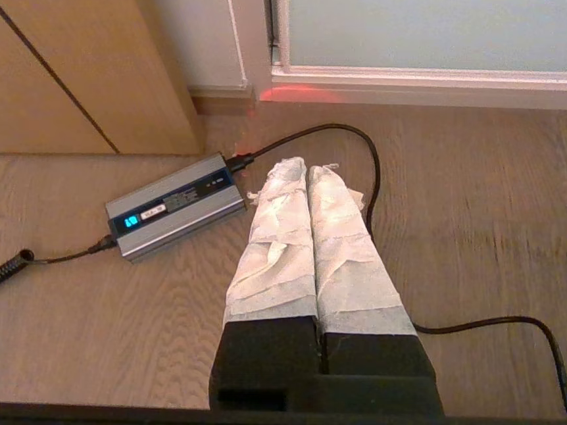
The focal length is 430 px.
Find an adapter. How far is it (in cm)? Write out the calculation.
Position in the image: (195, 197)
Edges: (112, 234), (233, 180)
Span in pixels = √((233 − 112)² + (234 − 180)²) = 133 px
Real span ≈ 22.8 cm
Distance from the camera = focal length × real span ÷ span in pixels = 430 × 22.8 ÷ 133 = 73.7 cm
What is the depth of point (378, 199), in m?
0.78
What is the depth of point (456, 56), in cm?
74.8
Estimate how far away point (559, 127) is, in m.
0.81
